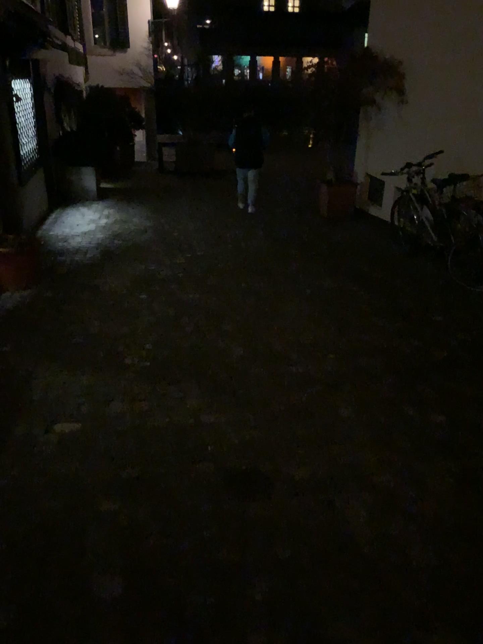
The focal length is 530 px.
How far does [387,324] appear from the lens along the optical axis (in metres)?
3.89

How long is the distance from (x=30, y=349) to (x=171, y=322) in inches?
37.2

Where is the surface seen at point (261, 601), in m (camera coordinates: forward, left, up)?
(1.57, -0.06, -0.84)

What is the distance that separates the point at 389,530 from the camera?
187 centimetres

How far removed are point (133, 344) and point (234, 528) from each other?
5.67ft

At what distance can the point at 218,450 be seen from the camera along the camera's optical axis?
2295 mm

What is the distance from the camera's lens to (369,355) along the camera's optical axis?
3354 millimetres

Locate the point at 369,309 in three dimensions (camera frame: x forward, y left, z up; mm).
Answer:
(4195, -1014, 43)

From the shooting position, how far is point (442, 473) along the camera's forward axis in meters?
2.18

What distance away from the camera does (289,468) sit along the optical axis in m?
2.19

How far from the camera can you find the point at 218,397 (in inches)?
108

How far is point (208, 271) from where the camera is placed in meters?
4.99

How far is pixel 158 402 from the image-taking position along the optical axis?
2674 millimetres

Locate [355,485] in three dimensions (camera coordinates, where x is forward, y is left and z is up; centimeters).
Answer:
(209, -45, -67)

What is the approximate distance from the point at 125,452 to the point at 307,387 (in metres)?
1.07

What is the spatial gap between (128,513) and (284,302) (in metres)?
2.61

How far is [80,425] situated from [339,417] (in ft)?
4.01
